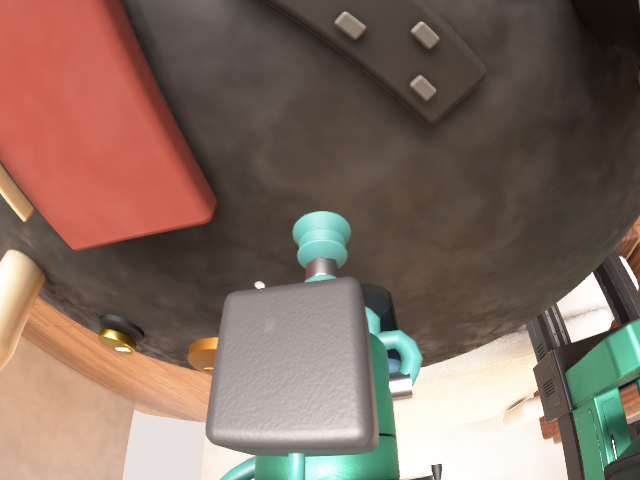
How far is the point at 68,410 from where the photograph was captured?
133.66 inches

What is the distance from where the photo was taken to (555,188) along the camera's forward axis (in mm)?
206

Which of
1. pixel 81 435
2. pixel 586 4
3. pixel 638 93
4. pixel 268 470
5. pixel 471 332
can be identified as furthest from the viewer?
pixel 81 435

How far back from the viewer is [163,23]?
0.127 m

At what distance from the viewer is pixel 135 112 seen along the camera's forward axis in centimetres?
14.0

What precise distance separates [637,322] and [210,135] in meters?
0.730

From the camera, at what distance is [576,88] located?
0.470 feet

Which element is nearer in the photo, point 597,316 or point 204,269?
point 204,269

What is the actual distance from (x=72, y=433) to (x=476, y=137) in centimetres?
604.4

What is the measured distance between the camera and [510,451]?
10.347 ft

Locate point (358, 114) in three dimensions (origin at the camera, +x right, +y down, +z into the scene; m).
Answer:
(0.022, -0.073, 0.173)

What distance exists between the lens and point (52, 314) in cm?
224.0

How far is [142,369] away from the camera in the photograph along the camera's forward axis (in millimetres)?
3117

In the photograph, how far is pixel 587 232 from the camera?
9.59 inches

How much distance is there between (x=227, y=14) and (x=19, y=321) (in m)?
0.391

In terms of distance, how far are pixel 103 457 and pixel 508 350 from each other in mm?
6268

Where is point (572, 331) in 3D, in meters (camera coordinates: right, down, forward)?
(1.111, 0.403, 1.039)

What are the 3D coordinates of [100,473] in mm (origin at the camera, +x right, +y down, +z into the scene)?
(-3819, 4062, 3469)

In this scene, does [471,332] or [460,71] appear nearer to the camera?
[460,71]

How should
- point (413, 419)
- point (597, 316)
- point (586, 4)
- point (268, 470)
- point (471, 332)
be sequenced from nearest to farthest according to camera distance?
1. point (268, 470)
2. point (586, 4)
3. point (471, 332)
4. point (597, 316)
5. point (413, 419)

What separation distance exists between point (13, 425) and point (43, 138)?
5.292 meters

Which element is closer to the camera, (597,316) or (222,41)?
(222,41)

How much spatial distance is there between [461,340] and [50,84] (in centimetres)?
51.9
